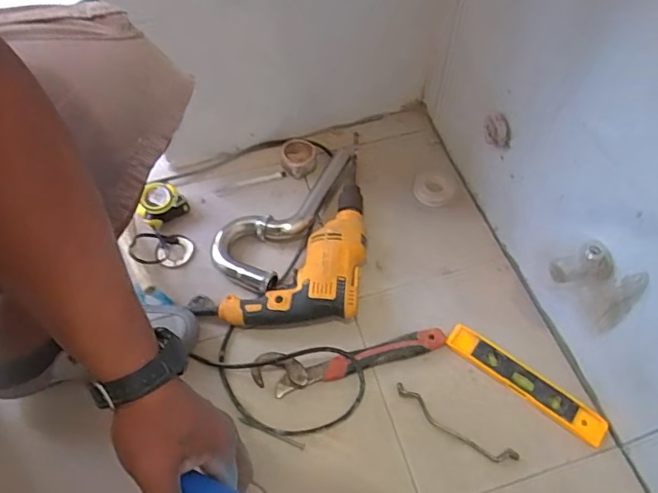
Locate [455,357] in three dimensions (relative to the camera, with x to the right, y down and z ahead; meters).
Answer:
(0.179, 0.158, 0.707)

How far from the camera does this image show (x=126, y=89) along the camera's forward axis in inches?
15.93

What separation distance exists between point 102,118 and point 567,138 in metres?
0.71

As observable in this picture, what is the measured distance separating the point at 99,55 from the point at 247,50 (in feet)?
1.26

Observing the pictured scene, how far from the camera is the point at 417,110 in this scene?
3.171 feet

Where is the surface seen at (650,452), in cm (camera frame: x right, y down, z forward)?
(40.1, 25.7, 62.1)

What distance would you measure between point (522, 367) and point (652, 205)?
0.40 m

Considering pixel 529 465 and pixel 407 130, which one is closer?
pixel 529 465

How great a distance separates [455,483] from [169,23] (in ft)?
2.38

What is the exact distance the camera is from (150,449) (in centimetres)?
36.1

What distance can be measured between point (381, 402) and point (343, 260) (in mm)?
207

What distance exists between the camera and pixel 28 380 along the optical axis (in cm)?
62.4

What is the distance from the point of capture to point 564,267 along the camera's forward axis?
576 millimetres

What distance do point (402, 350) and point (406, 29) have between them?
0.44 m

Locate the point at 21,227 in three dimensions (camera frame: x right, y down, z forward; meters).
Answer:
(-0.186, -0.012, 0.301)

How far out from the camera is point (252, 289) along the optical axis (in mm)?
758

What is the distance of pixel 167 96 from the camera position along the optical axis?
1.413ft

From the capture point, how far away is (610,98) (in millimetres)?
745

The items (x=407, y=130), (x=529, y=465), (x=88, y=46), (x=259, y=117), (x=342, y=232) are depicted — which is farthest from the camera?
(x=407, y=130)

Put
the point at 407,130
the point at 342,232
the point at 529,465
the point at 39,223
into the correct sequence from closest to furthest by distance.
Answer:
the point at 39,223, the point at 529,465, the point at 342,232, the point at 407,130

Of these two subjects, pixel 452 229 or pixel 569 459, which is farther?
pixel 452 229

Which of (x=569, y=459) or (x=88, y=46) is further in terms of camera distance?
(x=569, y=459)

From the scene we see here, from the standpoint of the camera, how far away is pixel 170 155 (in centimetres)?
88.9
